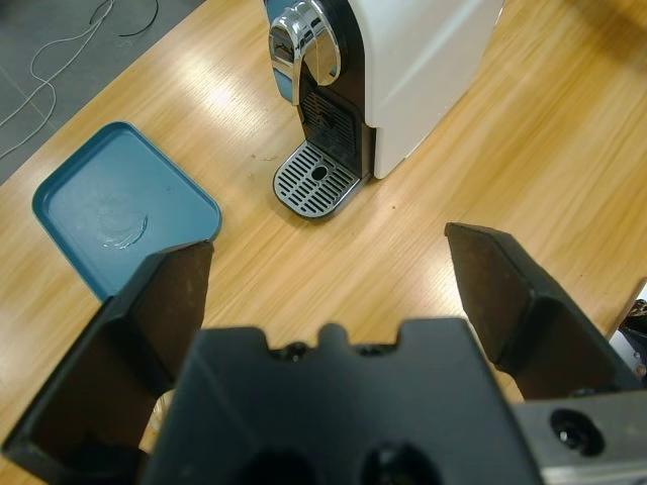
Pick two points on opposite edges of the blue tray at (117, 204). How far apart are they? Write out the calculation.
Real size ≈ 17.3 cm
Edges: (66, 255), (177, 168)
Size in the image = √((177 − 66)² + (255 − 168)²) = 141 px
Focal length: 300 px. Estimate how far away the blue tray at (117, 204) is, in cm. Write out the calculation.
Distance from the camera = focal length × real size ÷ size in the image = 300 × 17.3 ÷ 141 = 36.8 cm
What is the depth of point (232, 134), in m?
0.39
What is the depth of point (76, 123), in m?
0.42
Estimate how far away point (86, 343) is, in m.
0.07
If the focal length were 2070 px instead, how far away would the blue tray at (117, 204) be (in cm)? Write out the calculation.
Distance from the camera = focal length × real size ÷ size in the image = 2070 × 17.3 ÷ 141 = 254.0 cm
